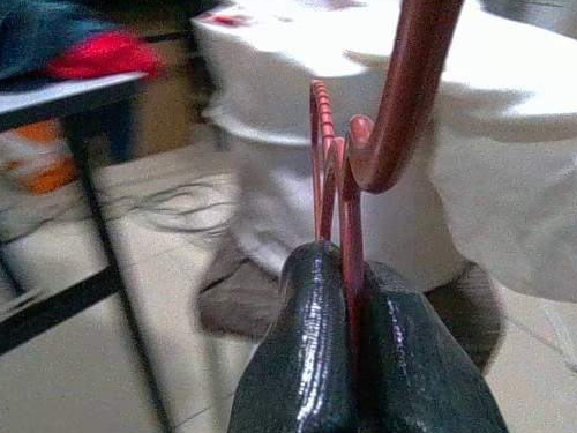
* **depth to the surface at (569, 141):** 334 mm
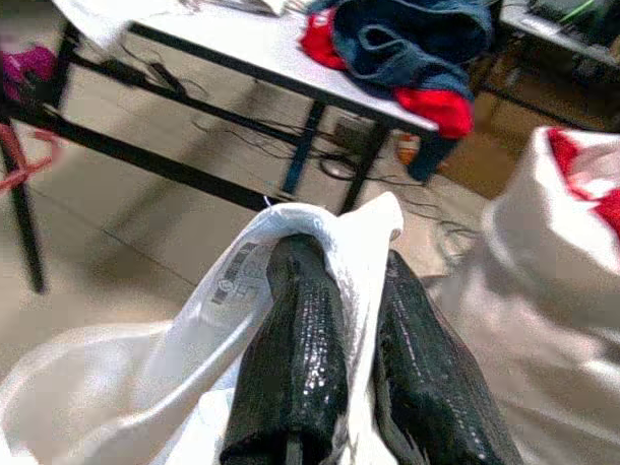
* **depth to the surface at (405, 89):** 525 mm
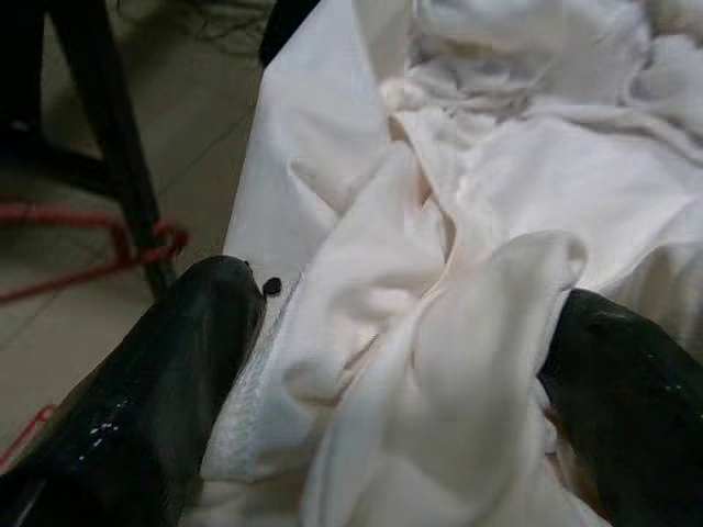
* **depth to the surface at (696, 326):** 89 mm
